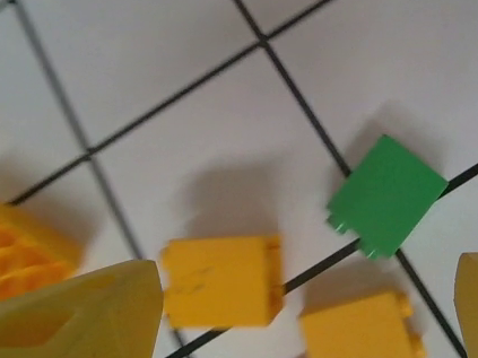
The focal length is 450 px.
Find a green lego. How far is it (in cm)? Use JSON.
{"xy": [390, 191], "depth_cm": 17.4}
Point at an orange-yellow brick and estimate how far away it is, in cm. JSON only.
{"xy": [6, 255], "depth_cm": 18.7}
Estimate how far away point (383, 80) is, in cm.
19.8
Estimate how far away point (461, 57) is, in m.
0.20
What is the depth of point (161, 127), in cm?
21.0
